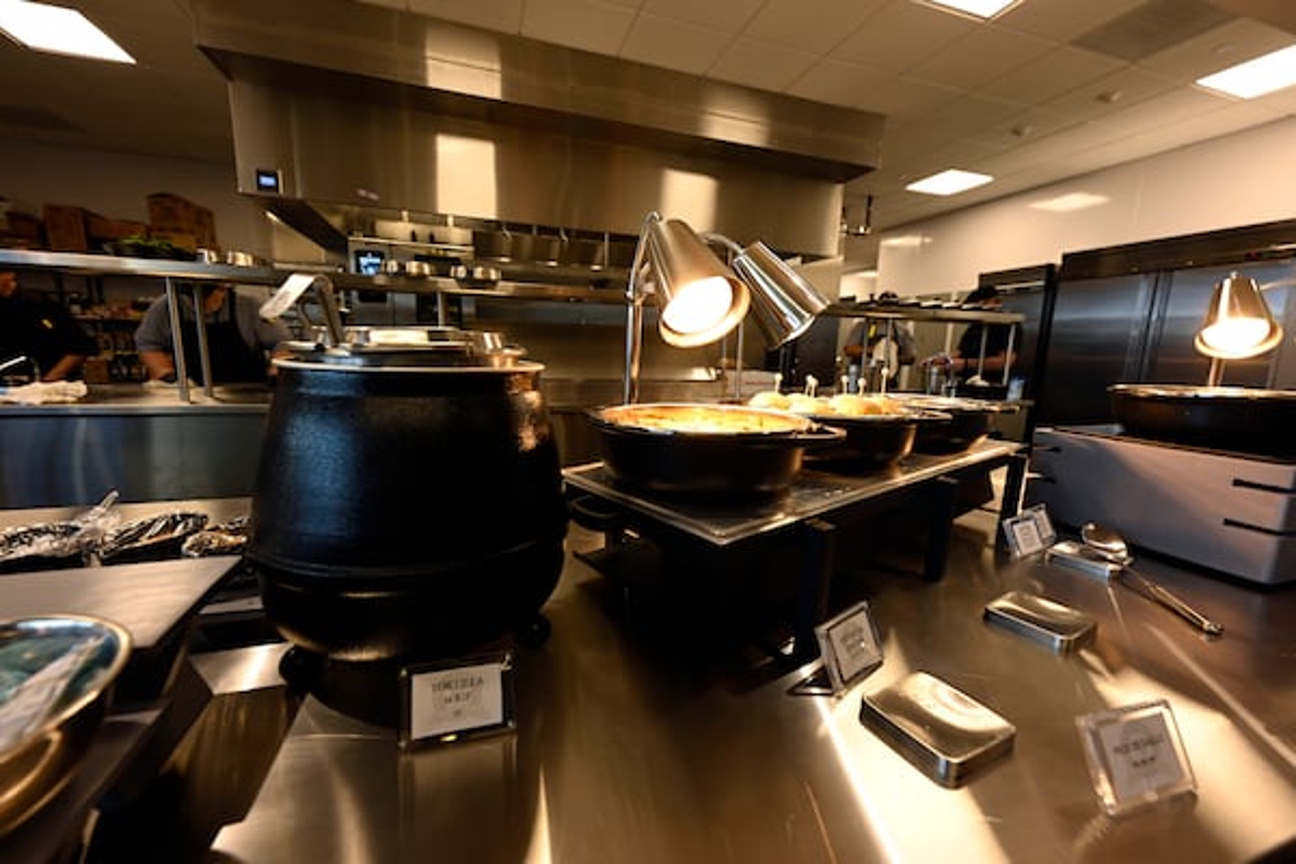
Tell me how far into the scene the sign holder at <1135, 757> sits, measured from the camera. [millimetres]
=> 610 mm
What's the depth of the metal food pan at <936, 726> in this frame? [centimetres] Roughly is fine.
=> 65 cm
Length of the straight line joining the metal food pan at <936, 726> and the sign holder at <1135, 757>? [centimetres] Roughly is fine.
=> 18 cm
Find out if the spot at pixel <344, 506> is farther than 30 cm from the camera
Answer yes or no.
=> yes
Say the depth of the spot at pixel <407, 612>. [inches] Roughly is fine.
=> 23 in
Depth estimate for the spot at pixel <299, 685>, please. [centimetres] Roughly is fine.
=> 67 cm
